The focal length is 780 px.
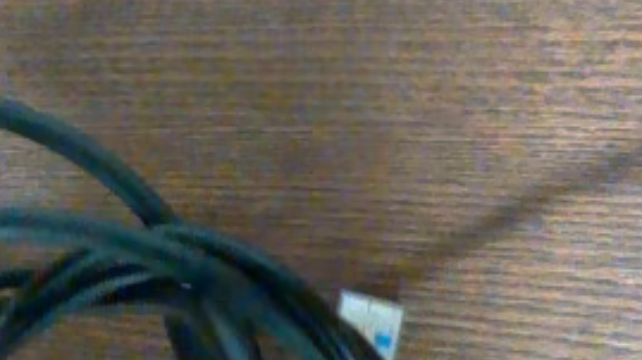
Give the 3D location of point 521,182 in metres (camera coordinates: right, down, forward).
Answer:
(0.034, 0.001, 0.133)

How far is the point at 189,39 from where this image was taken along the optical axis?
155 millimetres

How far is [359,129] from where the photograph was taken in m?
0.143

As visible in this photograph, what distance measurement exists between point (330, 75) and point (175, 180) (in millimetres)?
37

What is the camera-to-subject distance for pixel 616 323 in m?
0.126

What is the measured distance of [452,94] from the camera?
0.138m

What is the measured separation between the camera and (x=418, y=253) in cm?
13.7

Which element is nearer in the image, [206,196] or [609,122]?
[609,122]

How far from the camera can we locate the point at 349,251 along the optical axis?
14.1 centimetres

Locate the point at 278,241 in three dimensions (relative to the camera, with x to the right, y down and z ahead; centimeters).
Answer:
(-0.8, 1.2, 14.6)

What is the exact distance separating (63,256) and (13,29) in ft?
0.171

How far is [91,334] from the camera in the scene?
156 millimetres

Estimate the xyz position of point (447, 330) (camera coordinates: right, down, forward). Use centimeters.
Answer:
(2.2, 2.6, 13.5)

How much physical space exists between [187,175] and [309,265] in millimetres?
31

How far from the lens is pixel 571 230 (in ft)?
0.426

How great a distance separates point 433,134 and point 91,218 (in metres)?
0.069

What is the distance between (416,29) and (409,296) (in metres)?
0.048

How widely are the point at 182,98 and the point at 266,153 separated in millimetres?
21

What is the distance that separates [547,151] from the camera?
0.434ft
